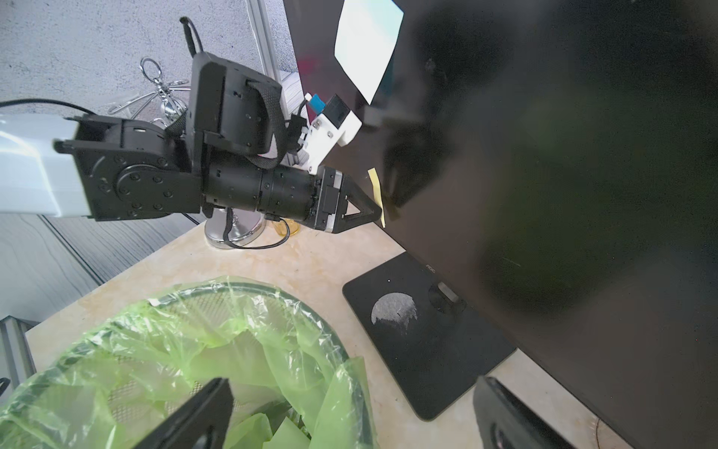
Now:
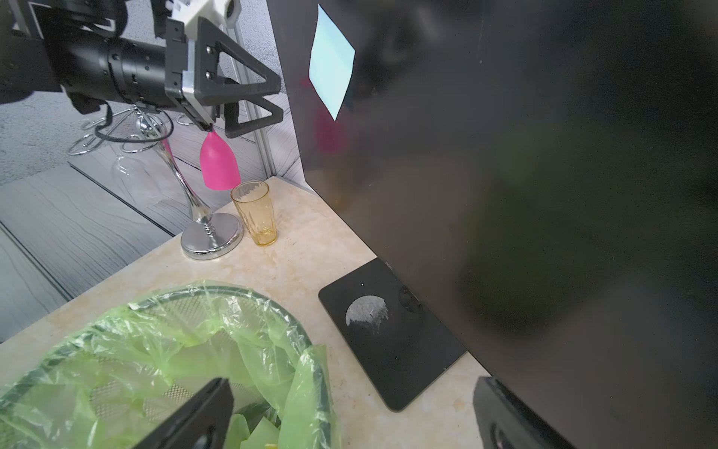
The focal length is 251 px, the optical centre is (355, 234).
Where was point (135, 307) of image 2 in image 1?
[155, 303]
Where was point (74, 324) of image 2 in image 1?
[105, 309]
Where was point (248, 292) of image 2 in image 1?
[275, 291]
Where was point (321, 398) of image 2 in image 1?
[362, 426]
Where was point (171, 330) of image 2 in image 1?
[192, 330]
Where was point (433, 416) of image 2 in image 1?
[468, 428]
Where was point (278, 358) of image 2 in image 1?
[306, 363]
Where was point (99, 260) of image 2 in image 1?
[127, 247]
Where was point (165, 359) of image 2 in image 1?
[187, 360]
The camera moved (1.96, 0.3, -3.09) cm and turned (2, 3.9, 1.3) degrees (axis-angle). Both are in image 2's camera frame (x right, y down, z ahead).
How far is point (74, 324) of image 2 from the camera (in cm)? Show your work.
Same point in image 1: (105, 309)
Lens distortion: small
With the camera's turn undone = (105, 309) rotated by (-2, -3.9, -1.3) degrees = (67, 331)
Disparity in x = 67 - 74 = -7 px, too small to triangulate
Estimated depth ≈ 49.1 cm
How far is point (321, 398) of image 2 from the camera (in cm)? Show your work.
Same point in image 1: (362, 426)
Lens distortion: small, but non-square pixels can throw off triangulation
Estimated depth ≈ 17.0 cm
